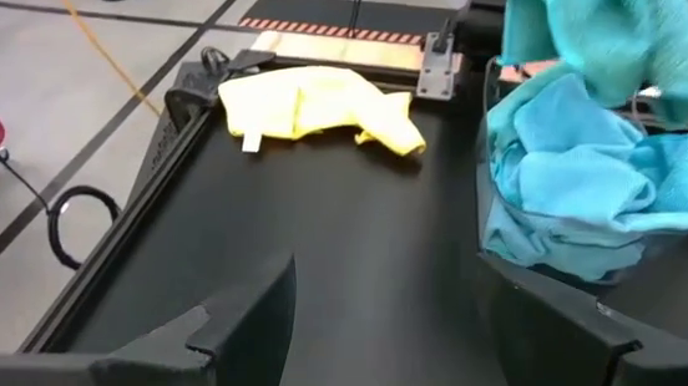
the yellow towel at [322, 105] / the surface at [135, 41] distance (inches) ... 96.5
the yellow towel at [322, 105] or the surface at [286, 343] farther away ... yellow towel at [322, 105]
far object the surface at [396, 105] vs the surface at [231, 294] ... surface at [396, 105]
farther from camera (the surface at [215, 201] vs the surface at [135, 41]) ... surface at [135, 41]
